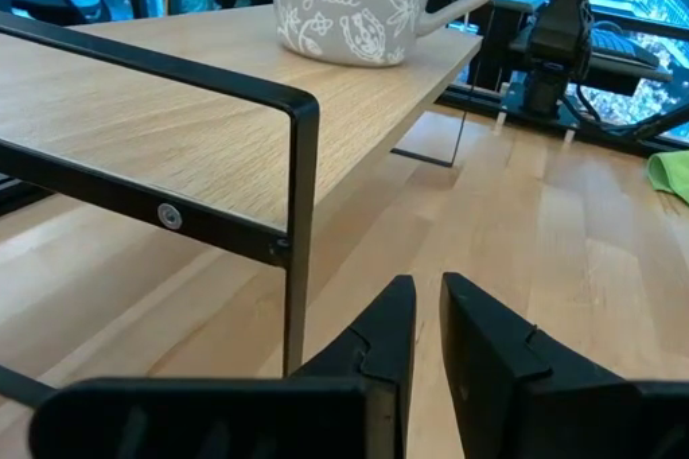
Q: Along the approach vector, what's the offset from the TCP to the grey mug? A rough figure will do.
A: About 7 in.
Q: Lateral shift needed to align the end effector with the grey mug? A rough figure will do.
A: Should be 1 in left.
Q: my fingertips and the handle, less than 14 in apart? True or false?
A: true
